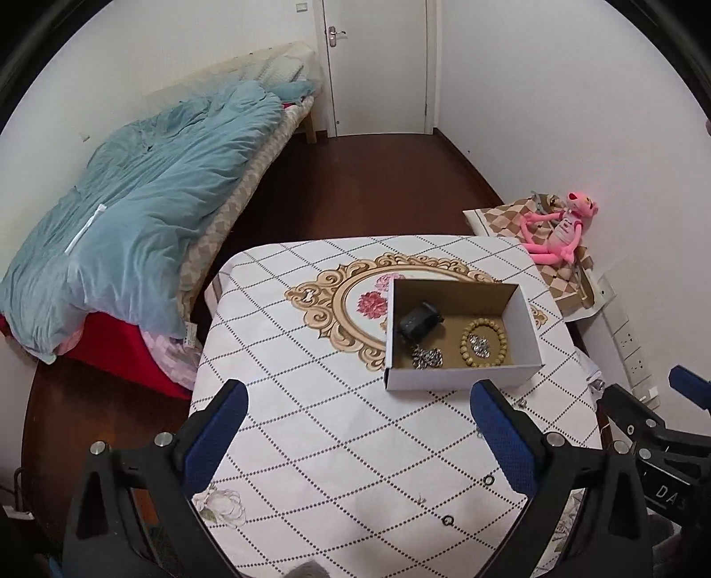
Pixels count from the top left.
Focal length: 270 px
measured depth of the spot at pixel (241, 234) (feet) ... 4
depth at the spot at pixel (285, 139) (feet) ... 3
3D dist the spot at pixel (357, 139) to the spot at pixel (316, 197) (feet) ... 3
the spot at pixel (316, 197) camera distance (feet) ... 5
depth reading for the spot at pixel (357, 139) (feet) ... 7
the spot at pixel (337, 169)/the spot at pixel (270, 485) farther from lens ... spot at pixel (337, 169)
